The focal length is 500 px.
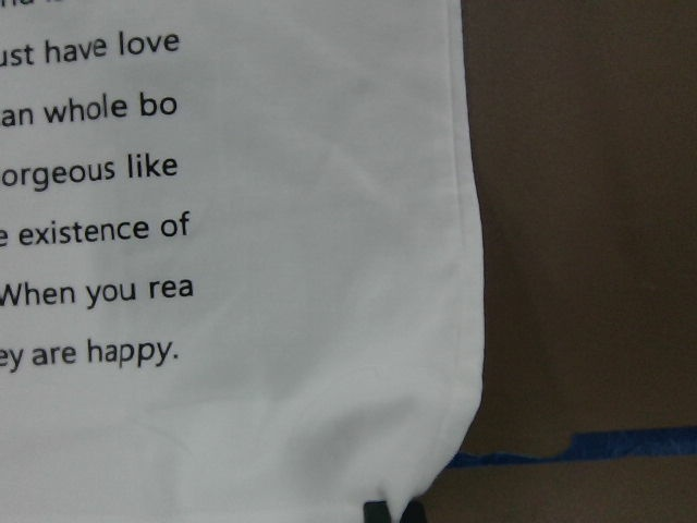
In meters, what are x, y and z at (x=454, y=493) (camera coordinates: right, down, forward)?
(0.038, 0.085, 0.184)

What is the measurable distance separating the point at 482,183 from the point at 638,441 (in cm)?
10.9

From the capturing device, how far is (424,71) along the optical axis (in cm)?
18.2

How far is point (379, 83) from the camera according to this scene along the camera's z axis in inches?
7.17

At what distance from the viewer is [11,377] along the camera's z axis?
0.616ft

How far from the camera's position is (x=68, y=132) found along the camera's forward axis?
18.7cm

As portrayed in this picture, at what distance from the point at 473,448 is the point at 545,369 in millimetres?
39

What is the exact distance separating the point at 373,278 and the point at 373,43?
3.35 inches

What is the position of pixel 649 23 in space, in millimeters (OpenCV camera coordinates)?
(107, -85, 179)

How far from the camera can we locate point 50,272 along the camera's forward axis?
0.614 feet

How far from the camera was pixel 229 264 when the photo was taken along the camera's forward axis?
0.606ft

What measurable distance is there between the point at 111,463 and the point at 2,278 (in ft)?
0.263

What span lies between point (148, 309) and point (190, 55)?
0.311 ft

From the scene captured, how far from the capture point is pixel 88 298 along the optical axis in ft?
0.611

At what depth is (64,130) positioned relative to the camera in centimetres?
18.7

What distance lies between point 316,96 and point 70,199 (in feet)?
0.325

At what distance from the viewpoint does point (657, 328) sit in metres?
0.180

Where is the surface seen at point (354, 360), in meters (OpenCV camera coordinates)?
(0.002, 0.036, 0.180)
